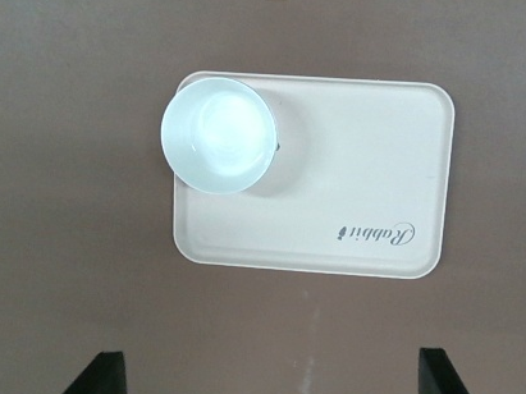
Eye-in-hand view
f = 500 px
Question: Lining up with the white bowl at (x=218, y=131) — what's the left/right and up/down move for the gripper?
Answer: Left: 8.6 cm; up: 7.3 cm.

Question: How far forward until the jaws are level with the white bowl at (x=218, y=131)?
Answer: About 38.6 cm.

